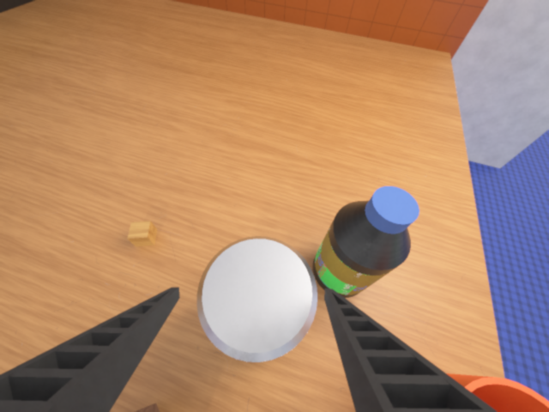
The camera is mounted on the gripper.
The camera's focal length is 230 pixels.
The camera sees the bottle at <365, 241> at a depth of 16 centimeters.
Measured point to point, pixel <362, 387> and the bottle at <365, 241> are 11 centimeters apart.
Of the can at <256, 299> and the block at <142, 233>, the one with the larger depth is the block.
From the camera's viewpoint, the closer of pixel <509, 376> and pixel <362, 387> is pixel <362, 387>.
Relative to the camera, pixel <445, 278> sits at a depth of 26 centimeters.
The scene depth at pixel <279, 391> is 20 centimeters.
Out of pixel <449, 165> and pixel <474, 45>, the one further from the camera is pixel <474, 45>.
